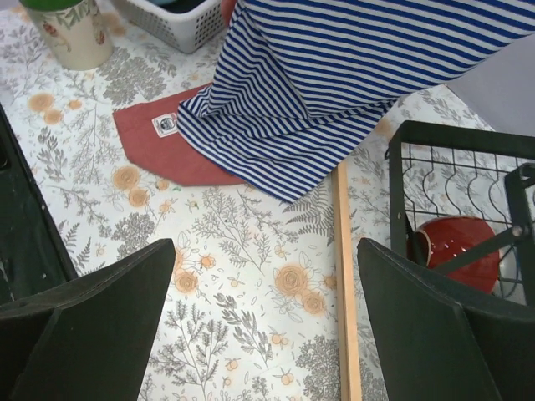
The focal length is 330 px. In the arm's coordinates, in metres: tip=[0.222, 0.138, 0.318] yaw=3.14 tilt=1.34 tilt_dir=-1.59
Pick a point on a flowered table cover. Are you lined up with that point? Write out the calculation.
Flowered table cover: pixel (247, 333)
Spot straight below the gripper: (249, 325)
Error right in the picture ≈ -0.002 m
Error up in the picture ≈ -0.010 m
Picture right, in the arm's axes = (cos(yaw), sin(yaw)) = (cos(3.14), sin(3.14)) = (-1.000, 0.002)
Picture up, in the arm's axes = (-sin(yaw), cos(yaw)) = (-0.002, -1.000)
Move = error right · picture right + error up · picture up = -0.002 · (-1.000, 0.002) + (-0.010) · (-0.002, -1.000) = (0.002, 0.010) m
Goal = tip + move = (0.222, 0.138) + (0.002, 0.010) = (0.224, 0.148) m
Length of the move = √(0.002² + 0.010²) = 0.010 m
Lined up (within 0.02 m)? 0.010 < 0.02, so yes
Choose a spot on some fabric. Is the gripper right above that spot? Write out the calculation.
Fabric: pixel (311, 71)
Spot straight below the gripper: (249, 325)
Error right in the picture ≈ 0.060 m
Error up in the picture ≈ 0.258 m
Picture right, in the arm's axes = (cos(yaw), sin(yaw)) = (cos(3.14), sin(3.14)) = (-1.000, 0.002)
Picture up, in the arm's axes = (-sin(yaw), cos(yaw)) = (-0.002, -1.000)
Move = error right · picture right + error up · picture up = 0.060 · (-1.000, 0.002) + 0.258 · (-0.002, -1.000) = (-0.061, -0.258) m
Goal = tip + move = (0.222, 0.138) + (-0.061, -0.258) = (0.161, -0.120) m
Length of the move = √((-0.061)² + (-0.258)²) = 0.265 m
Lined up (within 0.02 m)? 0.265 ≥ 0.02, so no
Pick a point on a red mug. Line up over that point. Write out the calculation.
Red mug: pixel (445, 237)
Spot straight below the gripper: (249, 325)
Error right in the picture ≈ 0.227 m
Error up in the picture ≈ 0.089 m
Picture right, in the arm's axes = (cos(yaw), sin(yaw)) = (cos(3.14), sin(3.14)) = (-1.000, 0.002)
Picture up, in the arm's axes = (-sin(yaw), cos(yaw)) = (-0.002, -1.000)
Move = error right · picture right + error up · picture up = 0.227 · (-1.000, 0.002) + 0.089 · (-0.002, -1.000) = (-0.227, -0.089) m
Goal = tip + move = (0.222, 0.138) + (-0.227, -0.089) = (-0.005, 0.049) m
Length of the move = √((-0.227)² + (-0.089)²) = 0.244 m
Lined up before moving (within 0.02 m)? 0.244 ≥ 0.02, so no
